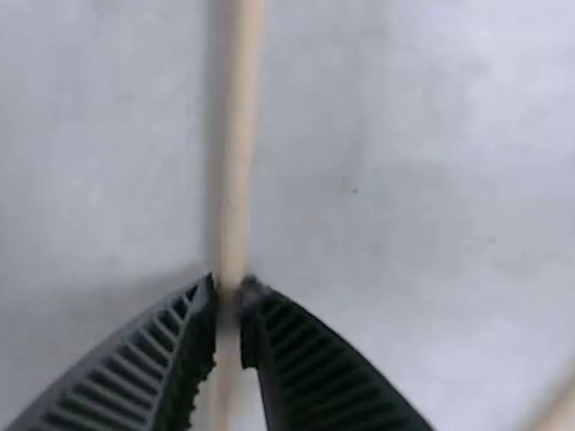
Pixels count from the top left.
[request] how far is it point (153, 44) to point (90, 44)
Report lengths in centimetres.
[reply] I'd say 1.3 centimetres.
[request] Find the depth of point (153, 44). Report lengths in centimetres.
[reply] It's 11.5 centimetres away.
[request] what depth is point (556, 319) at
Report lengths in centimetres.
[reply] It's 12.9 centimetres away.
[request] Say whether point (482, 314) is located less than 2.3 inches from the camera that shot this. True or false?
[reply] False
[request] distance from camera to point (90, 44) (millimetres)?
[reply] Point (90, 44) sits about 115 millimetres away.
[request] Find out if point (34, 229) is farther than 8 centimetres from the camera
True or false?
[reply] True
